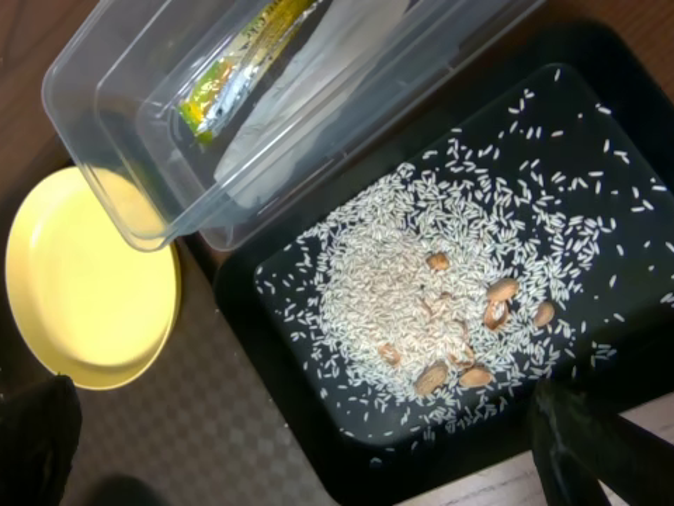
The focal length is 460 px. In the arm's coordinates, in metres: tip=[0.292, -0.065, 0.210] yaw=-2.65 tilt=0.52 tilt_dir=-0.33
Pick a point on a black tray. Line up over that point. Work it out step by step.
Black tray: pixel (659, 366)
Where the gripper would land: (419, 287)
Gap right in the image ≈ 0.131 m
Gap up in the image ≈ -0.036 m
Image right, in the arm's axes = (cos(yaw), sin(yaw)) = (cos(-2.65), sin(-2.65)) = (-0.882, -0.472)
Image up, in the arm's axes = (-sin(yaw), cos(yaw)) = (0.472, -0.882)
Move = gap right × image right + gap up × image up = 0.131 × (-0.882, -0.472) + (-0.036) × (0.472, -0.882) = (-0.133, -0.030) m
New position = tip + move = (0.292, -0.065) + (-0.133, -0.030) = (0.159, -0.095) m
Length of the move = √((-0.133)² + (-0.030)²) = 0.136 m
Already lined up (within 0.02 m)? 0.136 ≥ 0.02, so no
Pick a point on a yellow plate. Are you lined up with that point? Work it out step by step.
Yellow plate: pixel (94, 288)
Where the gripper would land: (419, 287)
Gap right in the image ≈ -0.274 m
Gap up in the image ≈ -0.018 m
Image right, in the arm's axes = (cos(yaw), sin(yaw)) = (cos(-2.65), sin(-2.65)) = (-0.882, -0.472)
Image up, in the arm's axes = (-sin(yaw), cos(yaw)) = (0.472, -0.882)
Move = gap right × image right + gap up × image up = -0.274 × (-0.882, -0.472) + (-0.018) × (0.472, -0.882) = (0.233, 0.145) m
New position = tip + move = (0.292, -0.065) + (0.233, 0.145) = (0.525, 0.080) m
Length of the move = √(0.233² + 0.145²) = 0.274 m
Lined up (within 0.02 m)? 0.274 ≥ 0.02, so no
